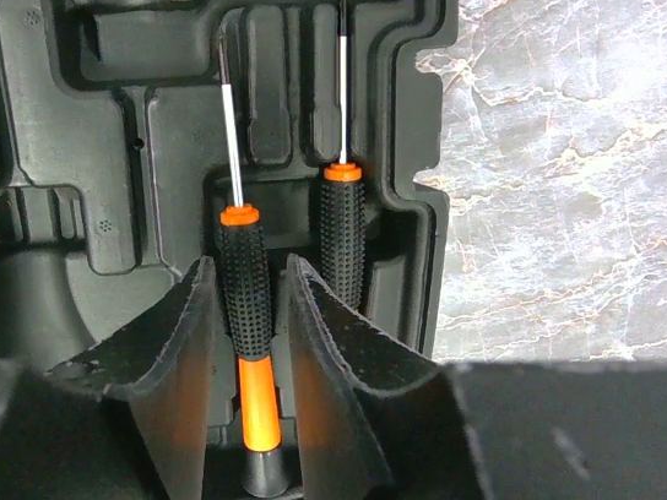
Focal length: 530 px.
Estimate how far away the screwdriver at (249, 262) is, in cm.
15.1
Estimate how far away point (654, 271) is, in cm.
20.9
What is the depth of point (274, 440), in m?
0.163
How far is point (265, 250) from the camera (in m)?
0.153
